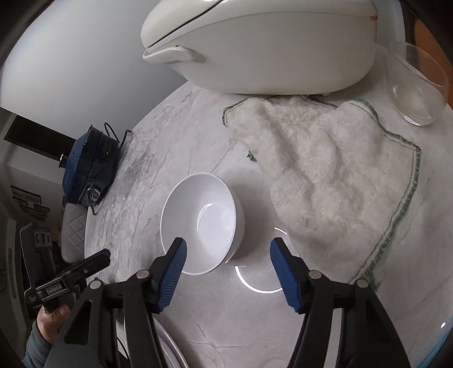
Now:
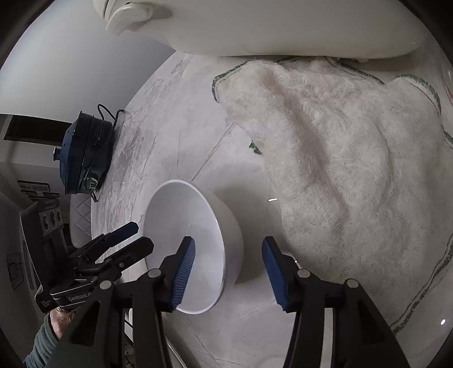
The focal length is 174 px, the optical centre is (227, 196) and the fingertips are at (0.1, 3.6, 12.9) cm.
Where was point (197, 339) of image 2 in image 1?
[198, 328]
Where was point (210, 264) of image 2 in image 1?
[217, 244]
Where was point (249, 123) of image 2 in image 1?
[248, 139]
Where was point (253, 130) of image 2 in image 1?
[250, 142]
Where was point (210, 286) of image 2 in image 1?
[215, 260]
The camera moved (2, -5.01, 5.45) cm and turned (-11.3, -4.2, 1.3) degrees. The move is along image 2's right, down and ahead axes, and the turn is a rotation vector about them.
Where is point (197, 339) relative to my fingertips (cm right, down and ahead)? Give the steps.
In image 1: (198, 328)
Lens distortion: too large to triangulate
Estimated depth: about 18.1 cm
Right of the camera: about -4.3 cm
Down from the camera: about 20.2 cm
From the fingertips = (right, down, depth) - fingertips = (-4.3, 20.2, 18.1) - (0.1, 3.6, 12.9) = (-4.4, 16.6, 5.2) cm
Between the fingers? no
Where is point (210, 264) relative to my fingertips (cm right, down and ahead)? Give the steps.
In image 1: (217, 244)
Lens distortion: small
With the camera's turn undone = (217, 244) rotated by (11.3, 4.2, -1.3) degrees = (231, 209)
Disparity in y = 209 - 264 = -55 px
Pixels from centre = 209 - 196 = 13 px
Depth = (focal length * move down - pixels from centre * move ahead) / disparity = (174 * (-5.01) - 13 * 5.45) / (-55) = (-871.74 - 70.85) / (-55) = -942.59 / (-55) = 17.1 cm
Right of the camera: about -1.8 cm
Down from the camera: about 7.1 cm
From the fingertips = (right, down, depth) - fingertips = (-1.8, 7.1, 17.1) - (0.1, 3.6, 12.9) = (-1.9, 3.5, 4.2) cm
Between the fingers? no
